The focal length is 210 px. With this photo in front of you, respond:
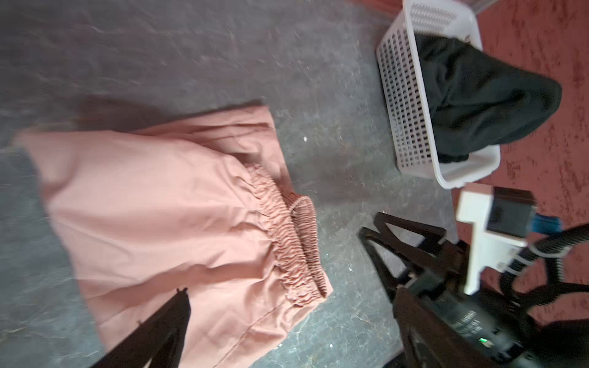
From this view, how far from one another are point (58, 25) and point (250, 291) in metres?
0.370

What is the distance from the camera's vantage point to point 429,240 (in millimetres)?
247

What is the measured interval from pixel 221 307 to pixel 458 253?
0.887 ft

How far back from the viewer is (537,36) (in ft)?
1.510

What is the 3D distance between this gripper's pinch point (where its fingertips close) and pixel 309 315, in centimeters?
30.9

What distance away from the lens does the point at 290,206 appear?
0.922ft

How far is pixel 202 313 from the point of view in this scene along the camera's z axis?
233mm

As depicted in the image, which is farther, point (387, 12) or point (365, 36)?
point (387, 12)

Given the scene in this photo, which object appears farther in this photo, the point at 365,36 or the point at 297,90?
the point at 365,36

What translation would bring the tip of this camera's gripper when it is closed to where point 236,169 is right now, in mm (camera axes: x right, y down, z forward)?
(-66, -66, 156)

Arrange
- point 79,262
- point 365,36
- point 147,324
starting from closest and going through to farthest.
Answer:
1. point 147,324
2. point 79,262
3. point 365,36

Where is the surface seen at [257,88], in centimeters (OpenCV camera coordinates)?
(-5.8, -14.6, 34.5)

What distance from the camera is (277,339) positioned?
0.862 feet

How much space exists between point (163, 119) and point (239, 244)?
7.44 inches

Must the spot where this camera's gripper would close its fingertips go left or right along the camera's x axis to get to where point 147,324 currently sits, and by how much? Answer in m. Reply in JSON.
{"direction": "left", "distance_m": 0.050}

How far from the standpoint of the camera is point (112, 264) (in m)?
0.215

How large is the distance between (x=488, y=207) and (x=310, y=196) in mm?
241

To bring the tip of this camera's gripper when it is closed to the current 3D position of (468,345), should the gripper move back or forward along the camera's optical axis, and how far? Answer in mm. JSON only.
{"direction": "back", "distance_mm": 31}

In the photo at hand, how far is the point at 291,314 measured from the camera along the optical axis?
0.260m

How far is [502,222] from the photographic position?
16.6cm

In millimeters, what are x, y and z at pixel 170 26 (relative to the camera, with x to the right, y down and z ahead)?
(-172, -206, 292)

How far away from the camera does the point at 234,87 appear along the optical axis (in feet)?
1.077

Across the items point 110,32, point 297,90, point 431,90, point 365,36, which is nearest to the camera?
point 110,32

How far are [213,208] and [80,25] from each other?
260 millimetres

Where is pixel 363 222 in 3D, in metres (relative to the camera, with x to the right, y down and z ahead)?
(0.147, 0.076, 0.425)

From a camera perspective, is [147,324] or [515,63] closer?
[147,324]

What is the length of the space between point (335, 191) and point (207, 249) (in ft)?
0.803
